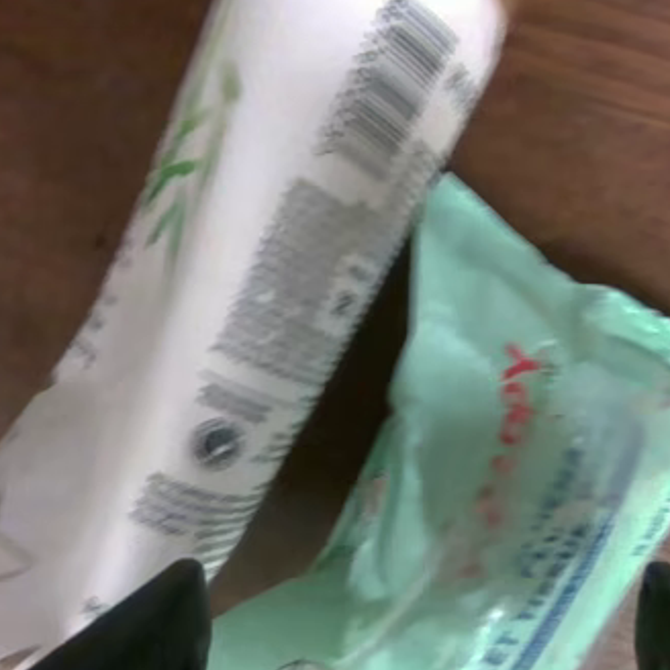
Identify whether the green packet at x=575, y=407 is left or right of the gripper in the image.
Answer:
Right
camera to the green packet at x=575, y=407 distance pls
(Unit: cm)
Answer:
11.1 cm
Estimate the vertical offset, in the gripper's own frame, from the end-effector axis to the green packet at x=575, y=407. (Unit: cm)
Answer:
1.7 cm up
